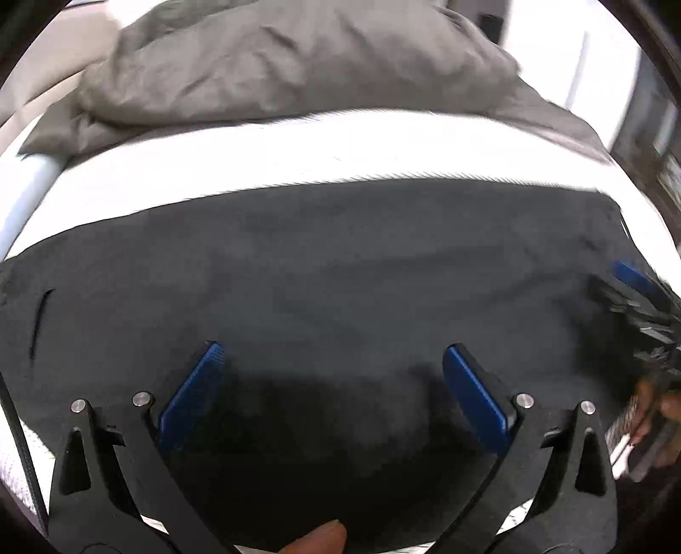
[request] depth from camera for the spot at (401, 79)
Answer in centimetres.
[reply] Around 33.3 cm
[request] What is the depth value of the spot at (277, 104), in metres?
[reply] Around 0.352 m
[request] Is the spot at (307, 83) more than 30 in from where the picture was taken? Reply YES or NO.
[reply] NO
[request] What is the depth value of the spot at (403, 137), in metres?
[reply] Around 0.336 m
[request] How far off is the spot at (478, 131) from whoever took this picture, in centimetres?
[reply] Around 39.3 cm
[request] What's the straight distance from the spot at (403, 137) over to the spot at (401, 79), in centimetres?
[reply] Around 11.9 cm
